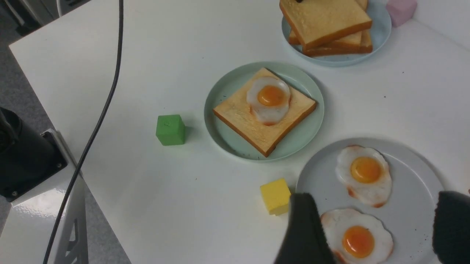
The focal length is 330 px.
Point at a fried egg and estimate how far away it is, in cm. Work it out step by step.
Pixel: (362, 171)
Edges: (353, 197), (376, 150)
Apparent span = √((376 − 353)² + (197 − 150)²) = 52 px
True span ≈ 7.6 cm
Distance from the camera = focal length × true span / apparent span = 330 × 7.6 / 52 = 48.2 cm
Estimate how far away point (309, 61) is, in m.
0.578
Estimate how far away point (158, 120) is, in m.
0.513
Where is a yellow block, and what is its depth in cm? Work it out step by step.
Pixel: (274, 190)
Edges: (271, 181), (283, 213)
Apparent span = √((283 − 271)² + (213 − 181)²) = 34 px
True span ≈ 4.5 cm
Distance from the camera = focal length × true span / apparent span = 330 × 4.5 / 34 = 43.7 cm
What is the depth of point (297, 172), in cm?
47.9
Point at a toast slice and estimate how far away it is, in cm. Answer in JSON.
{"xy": [263, 136], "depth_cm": 49.5}
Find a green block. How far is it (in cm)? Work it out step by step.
Pixel: (170, 125)
Edges: (170, 115), (170, 145)
Apparent span = 145 − 115 = 30 px
True span ≈ 4.7 cm
Distance from the camera = focal length × true span / apparent span = 330 × 4.7 / 30 = 51.7 cm
